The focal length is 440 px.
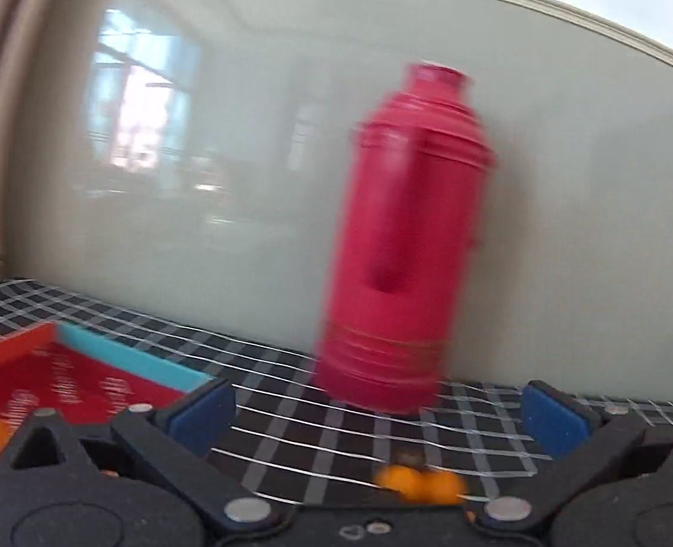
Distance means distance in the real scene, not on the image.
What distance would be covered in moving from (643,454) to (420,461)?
25.9cm

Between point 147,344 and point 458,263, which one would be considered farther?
point 147,344

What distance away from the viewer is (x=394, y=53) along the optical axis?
1.690 feet

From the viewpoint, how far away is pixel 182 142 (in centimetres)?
55.7

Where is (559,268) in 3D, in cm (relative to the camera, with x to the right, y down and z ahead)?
(29.2, -0.8, 52.7)

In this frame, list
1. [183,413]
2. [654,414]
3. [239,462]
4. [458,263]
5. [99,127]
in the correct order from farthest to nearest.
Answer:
1. [99,127]
2. [654,414]
3. [458,263]
4. [239,462]
5. [183,413]

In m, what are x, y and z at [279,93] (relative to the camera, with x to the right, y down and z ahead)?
(-0.077, -0.232, 0.536)

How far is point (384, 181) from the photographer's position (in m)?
0.38

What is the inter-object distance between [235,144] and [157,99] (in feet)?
0.47

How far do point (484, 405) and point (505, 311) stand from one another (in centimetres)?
13.7

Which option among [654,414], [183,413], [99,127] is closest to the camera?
[183,413]

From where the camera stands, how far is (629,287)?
0.52 m

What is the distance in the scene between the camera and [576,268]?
52.5 cm

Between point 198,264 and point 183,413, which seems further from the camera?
point 198,264

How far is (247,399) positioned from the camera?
0.40 m

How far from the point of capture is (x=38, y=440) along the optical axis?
72mm

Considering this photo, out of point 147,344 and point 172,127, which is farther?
point 172,127

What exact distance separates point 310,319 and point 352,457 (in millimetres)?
251

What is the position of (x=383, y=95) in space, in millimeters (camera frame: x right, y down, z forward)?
(56, -225, 524)

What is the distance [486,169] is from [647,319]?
0.36m

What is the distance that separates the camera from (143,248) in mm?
578

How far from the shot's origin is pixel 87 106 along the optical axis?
56.5cm

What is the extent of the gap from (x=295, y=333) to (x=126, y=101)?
416 mm
